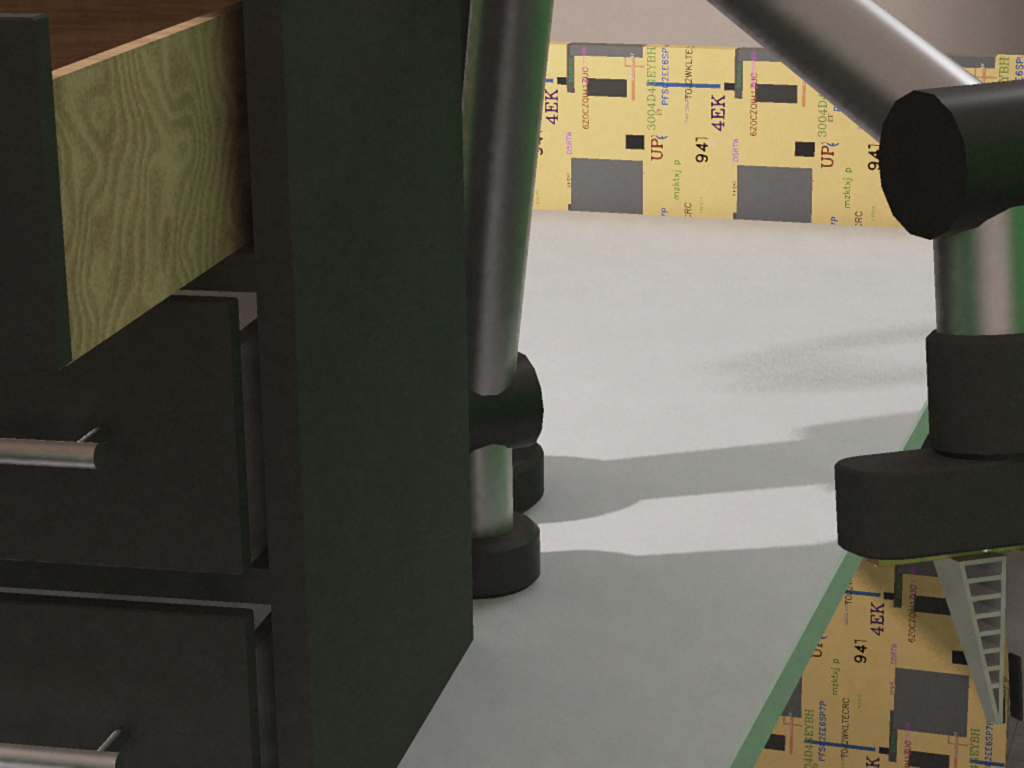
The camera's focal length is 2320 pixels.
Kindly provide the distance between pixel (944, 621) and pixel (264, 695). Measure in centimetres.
157.1
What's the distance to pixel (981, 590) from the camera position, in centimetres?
95.8
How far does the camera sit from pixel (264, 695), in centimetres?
105.0
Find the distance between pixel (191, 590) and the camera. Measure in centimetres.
102.6
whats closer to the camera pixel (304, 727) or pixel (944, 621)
pixel (304, 727)
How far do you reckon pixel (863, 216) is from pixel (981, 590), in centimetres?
148.8
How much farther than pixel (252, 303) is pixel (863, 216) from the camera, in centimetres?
110.4
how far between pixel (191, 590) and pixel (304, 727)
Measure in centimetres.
7.9
